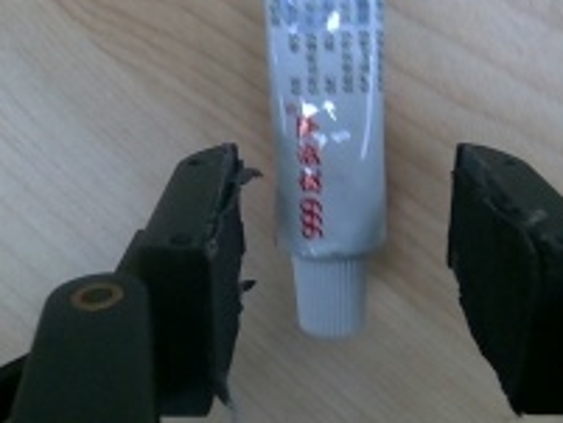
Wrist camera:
Give me the range from the camera to the spot at column 219, row 261.
7.8 centimetres

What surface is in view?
A light wood-grain surface

Based on this photo, what's the distance between the white tube @ column 326, row 107 and the spot at column 231, row 217?
3.0 centimetres

camera to the spot at column 57, row 183 longer than camera to the white tube @ column 326, row 107? Reply YES or NO.
YES

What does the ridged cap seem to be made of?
Light grey or white plastic

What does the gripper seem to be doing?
It seems to be lining up to grasp a small capped tube between its open jaws.

Compare the depth of the spot at column 553, row 281 and the spot at column 278, row 155; which is closer to the camera?
the spot at column 553, row 281

